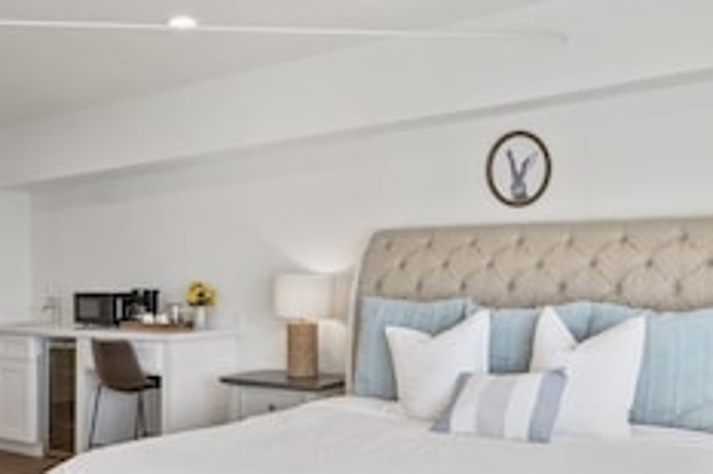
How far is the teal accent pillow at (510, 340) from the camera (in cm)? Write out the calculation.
Endpoints: (513, 307), (513, 372)
Real size ≈ 27.1 cm
Size in pixels = 372 - 307 = 65 px
Focal length ≈ 800 px
Distance from the camera = focal length · real size / size in pixels = 800 · 27.1 / 65 = 333.5 cm
